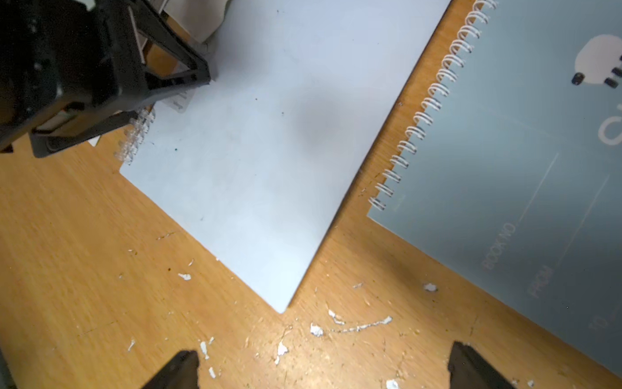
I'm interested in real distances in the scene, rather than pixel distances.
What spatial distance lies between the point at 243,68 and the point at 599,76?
20.5 centimetres

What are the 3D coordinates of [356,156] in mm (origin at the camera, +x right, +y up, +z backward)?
(28, 21, -178)

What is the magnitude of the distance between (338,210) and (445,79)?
9.1cm

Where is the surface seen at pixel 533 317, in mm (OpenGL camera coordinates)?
(102, -53, -136)

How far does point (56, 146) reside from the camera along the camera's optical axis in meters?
0.199

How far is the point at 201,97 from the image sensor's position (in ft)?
0.757

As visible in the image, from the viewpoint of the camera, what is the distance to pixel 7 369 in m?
0.278

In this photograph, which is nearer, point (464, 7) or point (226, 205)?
point (464, 7)

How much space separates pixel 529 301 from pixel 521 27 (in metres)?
0.130

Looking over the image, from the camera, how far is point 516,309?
5.45 inches

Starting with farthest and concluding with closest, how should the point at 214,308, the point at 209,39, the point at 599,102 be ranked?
the point at 209,39
the point at 214,308
the point at 599,102

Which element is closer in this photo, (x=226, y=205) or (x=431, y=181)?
(x=431, y=181)

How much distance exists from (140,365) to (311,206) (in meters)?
0.168

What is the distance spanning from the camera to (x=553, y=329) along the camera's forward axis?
0.132m

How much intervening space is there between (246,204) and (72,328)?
0.191 meters

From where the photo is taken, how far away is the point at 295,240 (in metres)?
0.184

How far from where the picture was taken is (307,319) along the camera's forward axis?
0.174 meters

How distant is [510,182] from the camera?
14.7 centimetres

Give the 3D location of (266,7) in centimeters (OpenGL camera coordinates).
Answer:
(-3.2, 12.8, -22.0)

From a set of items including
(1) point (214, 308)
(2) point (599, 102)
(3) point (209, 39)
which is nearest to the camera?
(2) point (599, 102)

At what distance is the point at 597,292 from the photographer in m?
0.129

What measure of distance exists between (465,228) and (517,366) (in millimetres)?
62
